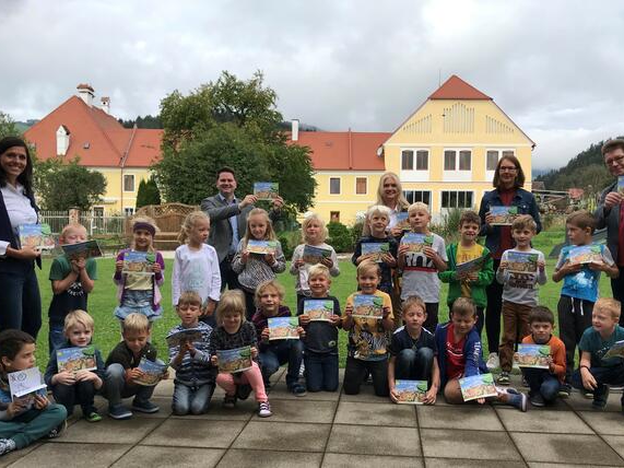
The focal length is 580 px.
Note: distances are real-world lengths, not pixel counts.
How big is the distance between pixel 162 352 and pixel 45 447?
10.4 ft

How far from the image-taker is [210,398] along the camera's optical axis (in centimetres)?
507

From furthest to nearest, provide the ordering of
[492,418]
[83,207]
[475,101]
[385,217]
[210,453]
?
[475,101], [83,207], [385,217], [492,418], [210,453]

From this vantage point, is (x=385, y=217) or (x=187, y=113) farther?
(x=187, y=113)

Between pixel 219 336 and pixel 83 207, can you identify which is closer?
pixel 219 336

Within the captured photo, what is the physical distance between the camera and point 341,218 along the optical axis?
54993 mm

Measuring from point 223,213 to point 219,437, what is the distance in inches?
106

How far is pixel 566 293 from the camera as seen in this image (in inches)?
220

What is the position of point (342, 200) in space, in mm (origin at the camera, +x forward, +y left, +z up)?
(54429, -2887, 3140)

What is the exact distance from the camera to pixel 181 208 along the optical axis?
2919cm

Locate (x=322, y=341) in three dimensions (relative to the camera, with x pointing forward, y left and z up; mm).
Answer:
(5683, -108, -1058)

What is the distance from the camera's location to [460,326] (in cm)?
529

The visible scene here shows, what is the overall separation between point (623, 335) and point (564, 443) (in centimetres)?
133

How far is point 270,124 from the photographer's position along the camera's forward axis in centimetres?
4431

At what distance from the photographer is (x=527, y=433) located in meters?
4.39

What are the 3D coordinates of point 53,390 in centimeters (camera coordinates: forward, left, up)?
(461, 205, -124)

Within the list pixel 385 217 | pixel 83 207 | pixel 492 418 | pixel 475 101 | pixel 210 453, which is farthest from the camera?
pixel 475 101

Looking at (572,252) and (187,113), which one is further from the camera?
(187,113)

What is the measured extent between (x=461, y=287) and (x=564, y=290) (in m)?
0.98

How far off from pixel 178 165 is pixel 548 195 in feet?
122

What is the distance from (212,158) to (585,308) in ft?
87.5

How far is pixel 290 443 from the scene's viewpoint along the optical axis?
4175 millimetres

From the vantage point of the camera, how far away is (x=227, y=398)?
16.7 feet
